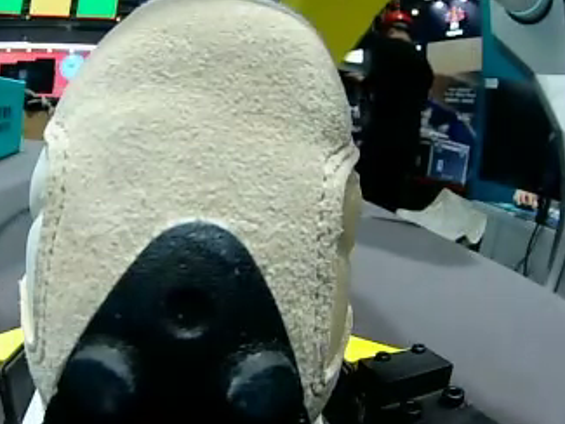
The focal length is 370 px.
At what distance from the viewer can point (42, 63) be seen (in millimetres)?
4060

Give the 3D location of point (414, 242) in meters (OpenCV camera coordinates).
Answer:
(0.151, 0.034, 0.397)

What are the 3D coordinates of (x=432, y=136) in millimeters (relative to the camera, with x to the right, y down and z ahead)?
(2106, -994, 4726)

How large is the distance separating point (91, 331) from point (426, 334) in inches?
7.76

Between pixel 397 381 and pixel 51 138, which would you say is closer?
pixel 51 138

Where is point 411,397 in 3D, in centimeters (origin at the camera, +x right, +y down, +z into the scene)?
(3.1, 4.1, 7.2)

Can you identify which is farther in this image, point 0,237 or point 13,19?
point 13,19

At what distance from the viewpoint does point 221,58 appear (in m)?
0.053

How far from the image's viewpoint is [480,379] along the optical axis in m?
0.155

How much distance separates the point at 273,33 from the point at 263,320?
0.148ft

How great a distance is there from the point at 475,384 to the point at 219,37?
0.603ft

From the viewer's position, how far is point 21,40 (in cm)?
382.9

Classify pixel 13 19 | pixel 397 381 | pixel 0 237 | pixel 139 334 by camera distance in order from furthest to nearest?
pixel 13 19 → pixel 0 237 → pixel 397 381 → pixel 139 334

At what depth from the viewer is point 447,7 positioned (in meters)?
4.632

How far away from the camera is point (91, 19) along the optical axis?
13.644ft

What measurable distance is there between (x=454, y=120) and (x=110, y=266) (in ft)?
17.701

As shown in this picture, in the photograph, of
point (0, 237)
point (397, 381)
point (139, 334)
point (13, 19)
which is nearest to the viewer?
point (139, 334)

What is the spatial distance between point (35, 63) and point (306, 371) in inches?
221.67

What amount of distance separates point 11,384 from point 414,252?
0.353 m

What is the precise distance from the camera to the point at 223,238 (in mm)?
51

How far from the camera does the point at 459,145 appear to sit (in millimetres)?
4402

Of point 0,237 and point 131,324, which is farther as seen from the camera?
point 0,237

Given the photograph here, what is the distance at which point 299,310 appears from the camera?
0.055 meters
